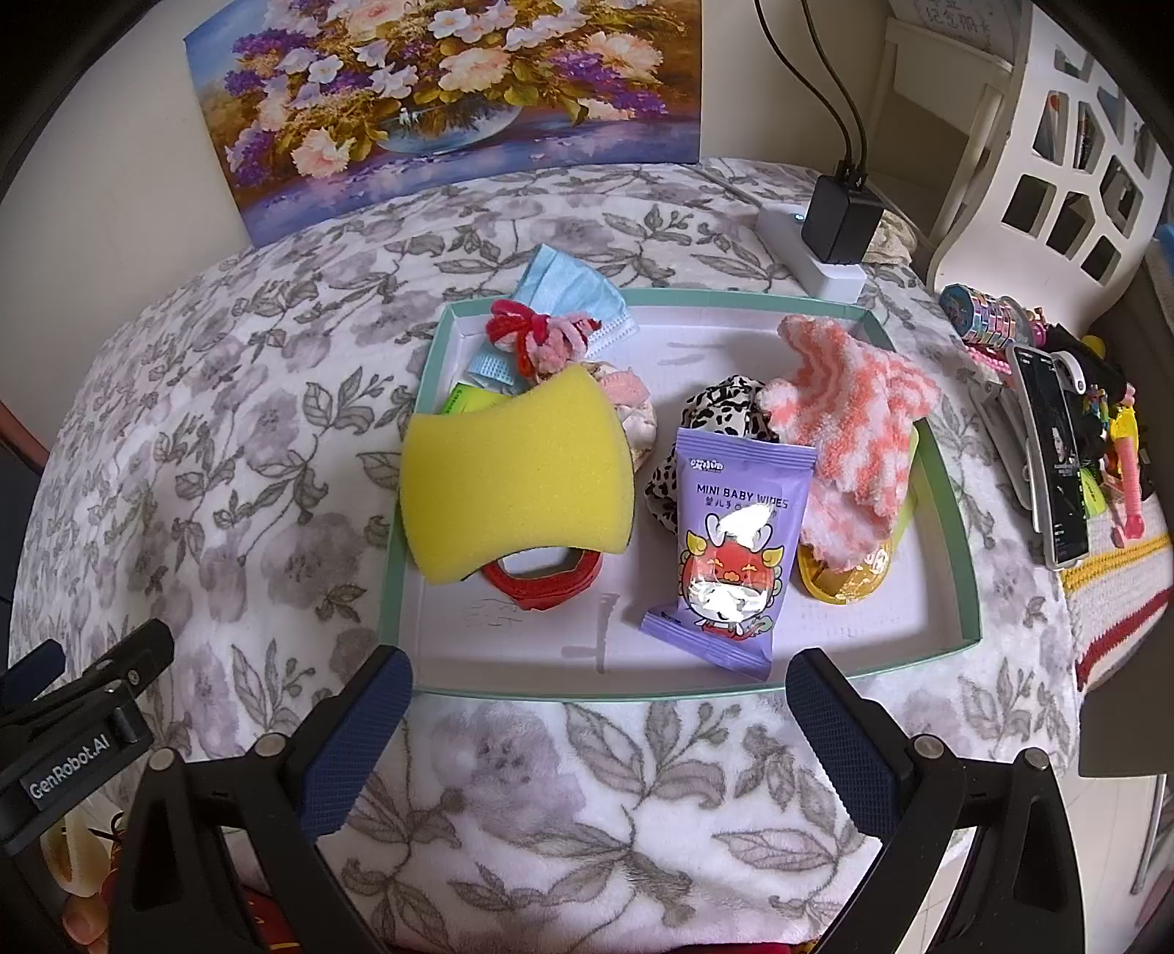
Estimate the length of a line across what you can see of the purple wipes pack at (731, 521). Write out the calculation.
True size ≈ 9.6 cm
Opposite edges: (705, 660), (748, 439)
Apparent size = √((748 − 705)² + (660 − 439)²) = 225 px
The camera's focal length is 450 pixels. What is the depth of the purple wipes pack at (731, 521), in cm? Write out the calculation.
Depth = focal length × true size / apparent size = 450 × 9.6 / 225 = 19.2 cm
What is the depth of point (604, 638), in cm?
20.0
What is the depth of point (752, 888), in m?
0.15
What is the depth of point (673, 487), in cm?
20.1
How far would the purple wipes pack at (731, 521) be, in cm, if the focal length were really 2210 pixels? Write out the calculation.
Depth = focal length × true size / apparent size = 2210 × 9.6 / 225 = 94.3 cm
